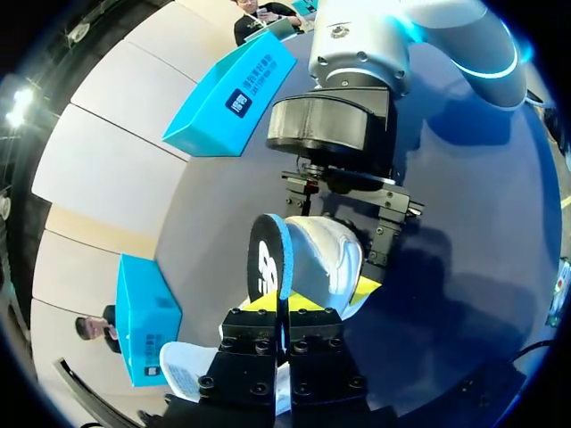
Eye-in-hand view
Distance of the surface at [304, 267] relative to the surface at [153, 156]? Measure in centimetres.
Around 183 centimetres.
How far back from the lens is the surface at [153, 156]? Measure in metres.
The surface at [153, 156] sits about 1.35 metres away.
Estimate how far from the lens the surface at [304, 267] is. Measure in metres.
0.11 metres, roughly.
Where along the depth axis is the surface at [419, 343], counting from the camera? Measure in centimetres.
Depth: 13 centimetres.
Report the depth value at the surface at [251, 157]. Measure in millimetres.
379 millimetres.
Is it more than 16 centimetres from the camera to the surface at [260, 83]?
yes
